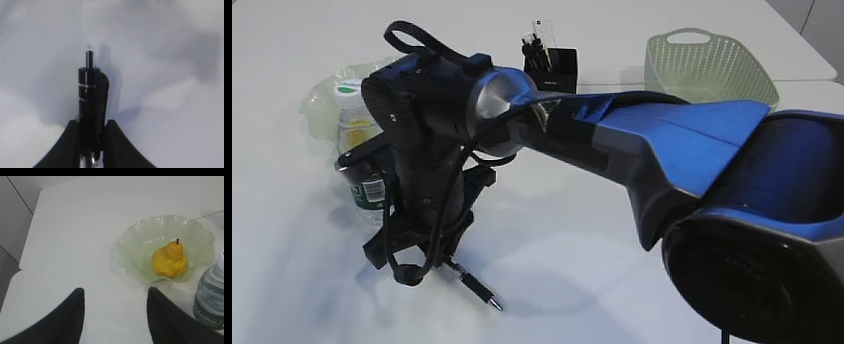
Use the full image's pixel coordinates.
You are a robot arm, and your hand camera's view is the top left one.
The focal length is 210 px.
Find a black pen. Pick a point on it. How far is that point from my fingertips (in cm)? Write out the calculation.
Where the fingertips would meet: pixel (90, 126), depth ~ 12.1 cm
Black pen: pixel (91, 98), depth ~ 10.6 cm
Ahead = object depth - fingertip depth = 10.6 - 12.1 = -1.5 cm
Right of the fingertips ~ 0.0 cm
Down from the fingertips ~ -1.7 cm
Total distance = sqrt(ahead**2 + right**2 + down**2) = sqrt((-1.5)**2 + 0.0**2 + (-1.7)**2) = 2.3 cm
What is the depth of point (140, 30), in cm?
12.0
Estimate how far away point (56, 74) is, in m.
0.12
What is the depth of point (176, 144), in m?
0.14
